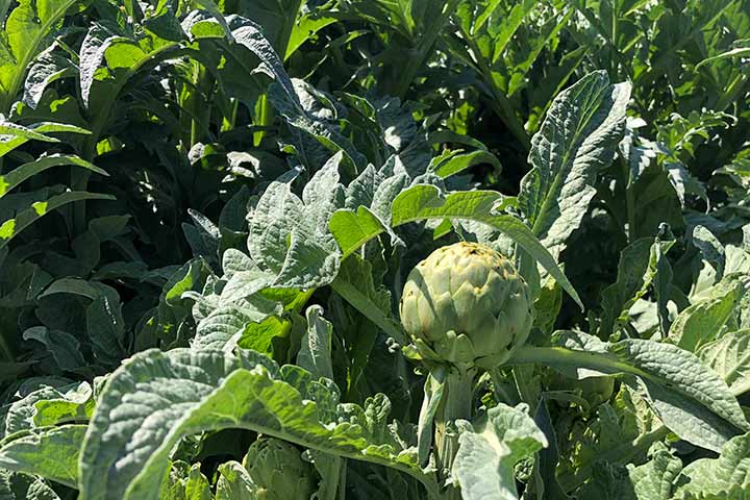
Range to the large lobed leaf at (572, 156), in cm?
135.5
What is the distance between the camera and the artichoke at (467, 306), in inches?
44.4
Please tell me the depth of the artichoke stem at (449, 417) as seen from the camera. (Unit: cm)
118.6
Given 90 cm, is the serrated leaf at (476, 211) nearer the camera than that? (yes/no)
No
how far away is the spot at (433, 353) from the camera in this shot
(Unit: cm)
115.7
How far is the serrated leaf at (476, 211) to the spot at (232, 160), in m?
0.503
